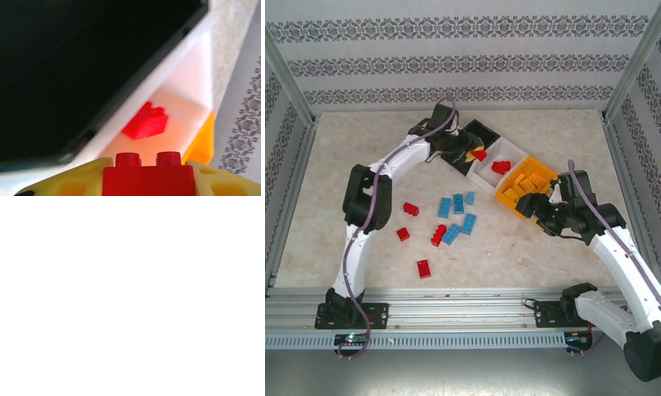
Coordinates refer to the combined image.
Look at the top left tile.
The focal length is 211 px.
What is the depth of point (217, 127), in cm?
61.9
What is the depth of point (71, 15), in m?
0.15
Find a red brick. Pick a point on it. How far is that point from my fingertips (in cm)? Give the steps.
Where the fingertips would meet: at (150, 170), depth ~ 9.4 cm
Red brick: at (150, 191), depth ~ 7.0 cm
Ahead = object depth - fingertip depth = 7.0 - 9.4 = -2.4 cm
Right of the fingertips ~ 0.0 cm
Down from the fingertips ~ -0.1 cm
Total distance = sqrt(ahead**2 + right**2 + down**2) = sqrt((-2.4)**2 + 0.0**2 + (-0.1)**2) = 2.4 cm
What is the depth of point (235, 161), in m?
0.59
